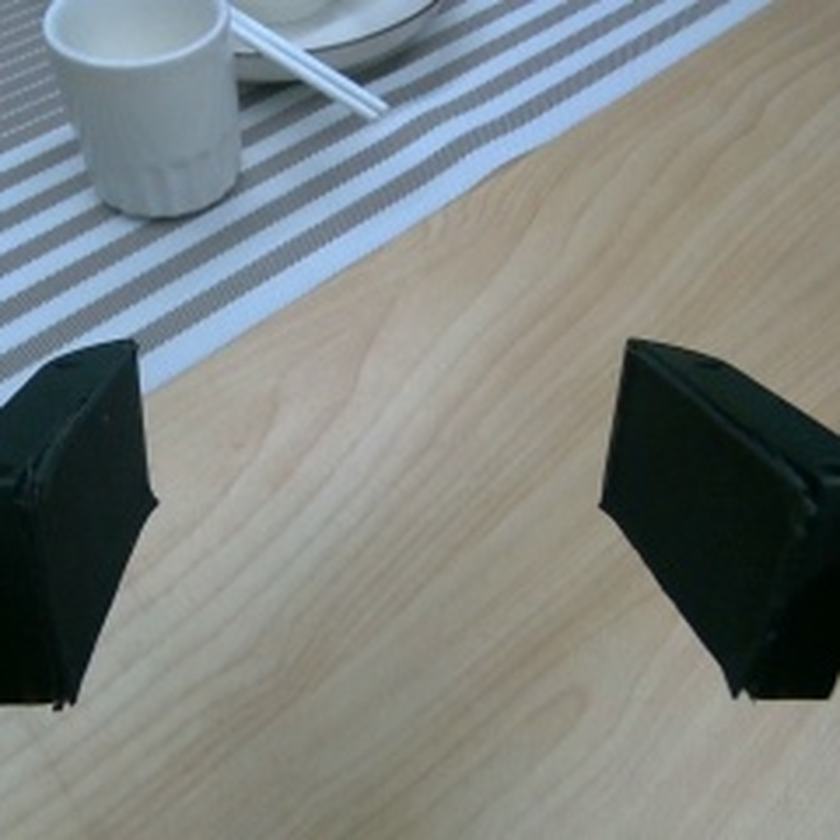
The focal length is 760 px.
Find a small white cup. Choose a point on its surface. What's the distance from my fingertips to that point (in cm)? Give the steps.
Where the fingertips would meet: pixel (366, 387), depth ≈ 10.8 cm
Small white cup: pixel (159, 138), depth ≈ 26.7 cm
Ahead = object depth - fingertip depth = 26.7 - 10.8 = 15.9 cm
Right of the fingertips ≈ -6.6 cm
Down from the fingertips ≈ -9.5 cm
Straight-line distance = √(ahead² + right² + down²) = √(15.9² + (-6.6)² + (-9.5)²) = 19.7 cm
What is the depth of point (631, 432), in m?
0.10
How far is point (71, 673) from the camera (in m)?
0.08
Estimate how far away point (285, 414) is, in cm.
25.1
